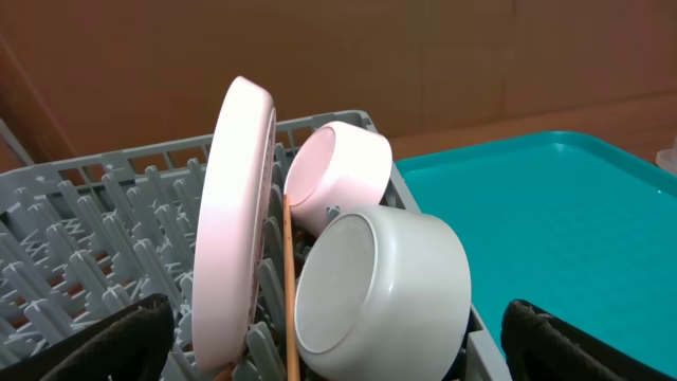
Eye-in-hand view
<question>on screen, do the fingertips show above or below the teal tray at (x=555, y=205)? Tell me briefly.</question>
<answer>The fingertips appear below the teal tray at (x=555, y=205) in the picture.</answer>
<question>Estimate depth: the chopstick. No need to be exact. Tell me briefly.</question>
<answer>About 19 cm from the camera.</answer>
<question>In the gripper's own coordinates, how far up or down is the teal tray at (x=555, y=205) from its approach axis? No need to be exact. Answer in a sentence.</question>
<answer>The TCP, moving up or down in the tool frame to center on the teal tray at (x=555, y=205), needs to go 11 cm down.</answer>
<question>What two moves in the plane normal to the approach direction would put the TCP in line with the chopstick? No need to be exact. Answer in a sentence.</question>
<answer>Shift 2 cm to the left and 10 cm down.</answer>
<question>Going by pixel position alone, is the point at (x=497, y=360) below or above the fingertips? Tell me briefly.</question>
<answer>The point at (x=497, y=360) appears below the fingertips in the image.</answer>
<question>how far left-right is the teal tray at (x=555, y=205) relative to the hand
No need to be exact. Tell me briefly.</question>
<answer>24 cm to the right, roughly.</answer>
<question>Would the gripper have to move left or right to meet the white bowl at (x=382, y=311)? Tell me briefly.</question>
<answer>Right for the white bowl at (x=382, y=311).</answer>
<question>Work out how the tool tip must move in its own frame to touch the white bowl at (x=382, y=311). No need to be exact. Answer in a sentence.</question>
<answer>The fingertips will meet the white bowl at (x=382, y=311) after a gripper-frame move of 2 cm to the right, 5 cm down and 5 cm forward.</answer>
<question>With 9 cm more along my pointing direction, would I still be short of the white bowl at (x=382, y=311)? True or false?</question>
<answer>false</answer>
